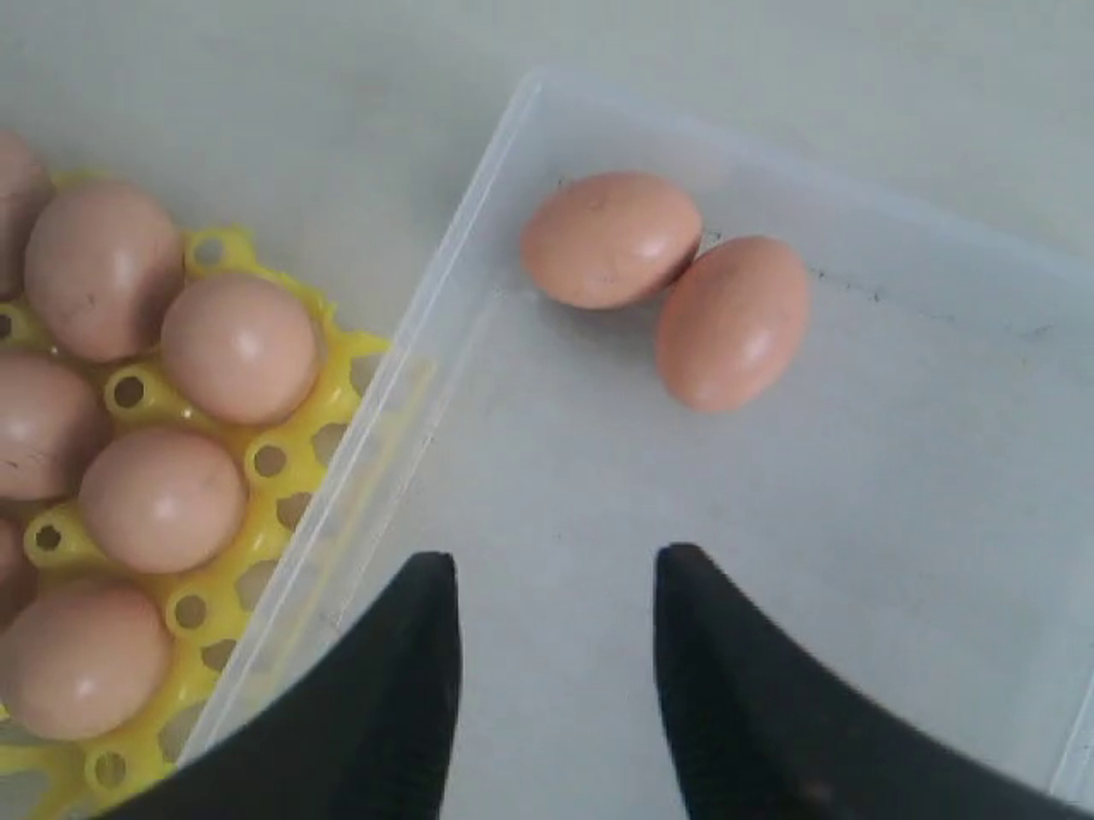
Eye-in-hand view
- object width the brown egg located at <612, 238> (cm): 5.5
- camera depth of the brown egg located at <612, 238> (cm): 25.4
